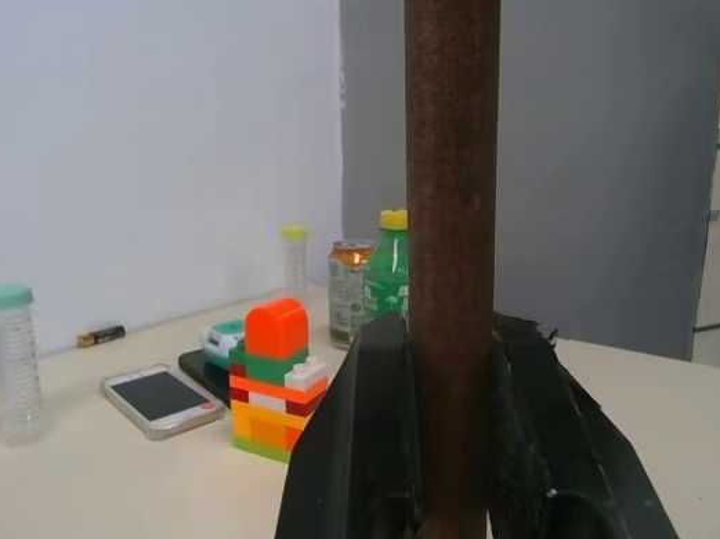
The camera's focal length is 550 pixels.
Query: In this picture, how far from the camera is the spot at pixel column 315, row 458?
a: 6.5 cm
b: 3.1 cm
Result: a
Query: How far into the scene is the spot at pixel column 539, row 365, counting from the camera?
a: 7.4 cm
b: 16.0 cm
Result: a
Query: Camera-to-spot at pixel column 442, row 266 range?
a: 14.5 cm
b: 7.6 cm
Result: b
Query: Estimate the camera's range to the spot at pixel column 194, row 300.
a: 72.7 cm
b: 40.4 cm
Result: a
